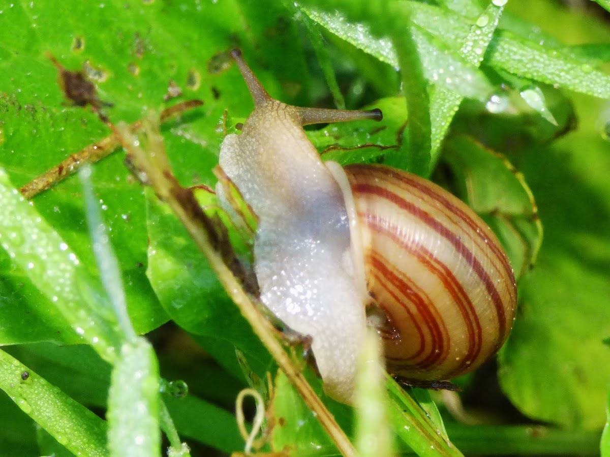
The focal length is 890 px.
Query: what is distance between the dry plant stem near <94, 153> and the striped shell near <430, 274>
A rough figure will do.
Result: 0.03 m
Query: Along the viewing direction, how far away is the dry plant stem near <94, 153>? A rough figure will do.
Result: 0.08 m
Query: Please estimate the real-world length of the striped shell near <430, 274>, taking its longest visible dimension. A rough figure will do.
Result: 0.02 m
